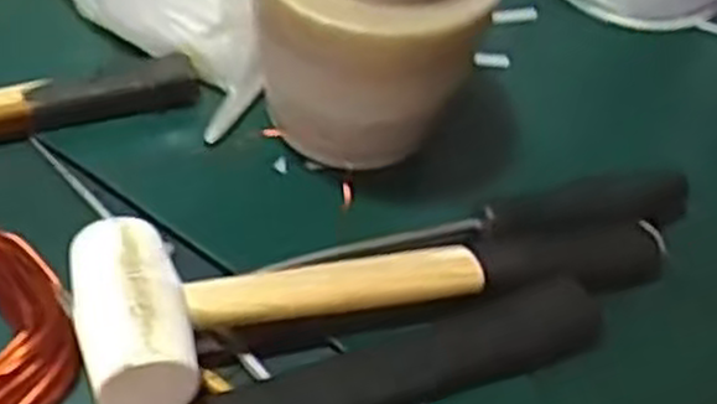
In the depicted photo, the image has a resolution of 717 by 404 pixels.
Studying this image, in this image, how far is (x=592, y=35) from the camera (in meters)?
0.615

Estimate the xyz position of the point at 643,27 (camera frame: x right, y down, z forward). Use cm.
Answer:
(16.1, -10.1, 59.7)

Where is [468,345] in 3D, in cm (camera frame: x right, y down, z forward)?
(4.4, 5.9, 41.2)

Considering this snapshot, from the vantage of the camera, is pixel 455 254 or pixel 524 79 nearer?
pixel 455 254

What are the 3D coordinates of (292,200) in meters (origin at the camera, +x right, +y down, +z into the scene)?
(-0.033, -0.001, 0.479)

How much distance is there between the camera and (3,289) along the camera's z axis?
39.9 cm

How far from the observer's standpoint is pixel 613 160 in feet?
1.866

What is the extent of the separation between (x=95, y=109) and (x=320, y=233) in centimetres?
13.1

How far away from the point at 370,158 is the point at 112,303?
0.161m

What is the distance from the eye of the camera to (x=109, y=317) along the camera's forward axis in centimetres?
36.4

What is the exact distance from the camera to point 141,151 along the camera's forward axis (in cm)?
48.2

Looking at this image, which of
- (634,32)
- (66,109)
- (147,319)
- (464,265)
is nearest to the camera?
(147,319)

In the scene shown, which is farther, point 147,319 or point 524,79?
point 524,79

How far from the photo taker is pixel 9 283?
15.74 inches

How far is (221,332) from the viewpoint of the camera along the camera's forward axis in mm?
419

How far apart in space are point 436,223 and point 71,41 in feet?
0.733

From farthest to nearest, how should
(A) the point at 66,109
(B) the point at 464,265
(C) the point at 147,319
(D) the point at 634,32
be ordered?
(D) the point at 634,32
(A) the point at 66,109
(B) the point at 464,265
(C) the point at 147,319

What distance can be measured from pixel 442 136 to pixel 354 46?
117 millimetres

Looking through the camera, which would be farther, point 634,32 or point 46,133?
point 634,32

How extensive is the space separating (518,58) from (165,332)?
350 millimetres

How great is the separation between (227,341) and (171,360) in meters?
0.067

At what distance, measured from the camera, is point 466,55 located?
0.447 m

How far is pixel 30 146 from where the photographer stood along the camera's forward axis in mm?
472
